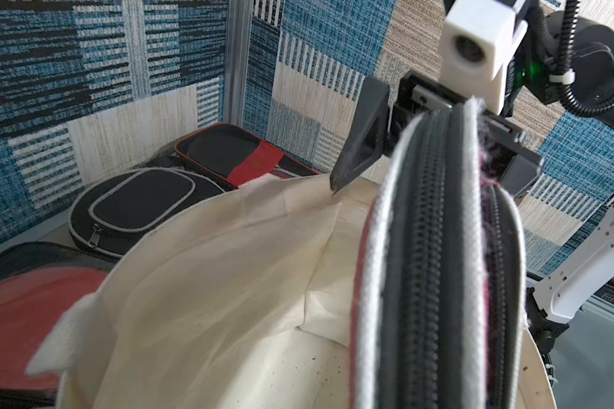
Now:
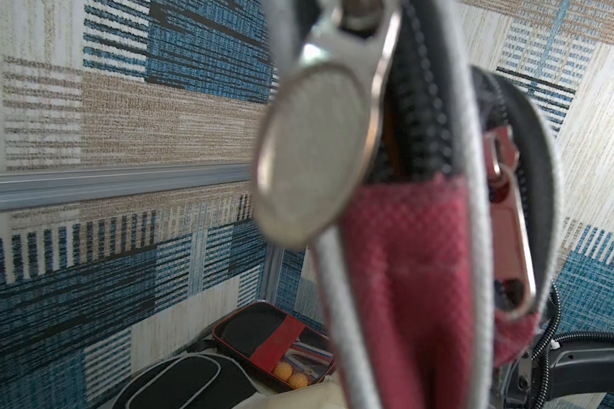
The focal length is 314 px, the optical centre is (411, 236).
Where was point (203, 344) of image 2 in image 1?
[166, 160]
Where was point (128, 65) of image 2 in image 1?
out of view
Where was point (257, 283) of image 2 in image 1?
[218, 102]
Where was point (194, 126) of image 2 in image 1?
out of view
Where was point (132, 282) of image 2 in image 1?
[49, 57]
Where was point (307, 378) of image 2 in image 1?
hidden
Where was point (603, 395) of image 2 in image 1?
[576, 229]
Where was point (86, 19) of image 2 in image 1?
out of view
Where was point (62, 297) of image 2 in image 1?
out of view
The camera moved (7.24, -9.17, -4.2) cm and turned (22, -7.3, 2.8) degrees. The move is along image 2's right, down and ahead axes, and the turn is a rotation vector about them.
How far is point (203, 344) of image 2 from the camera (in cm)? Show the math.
Same point in image 1: (166, 160)
Lens distortion: small, but non-square pixels can throw off triangulation
Estimated depth: about 66.2 cm
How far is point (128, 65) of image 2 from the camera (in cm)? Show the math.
Same point in image 1: out of view, so can't triangulate
Estimated depth: about 40.6 cm
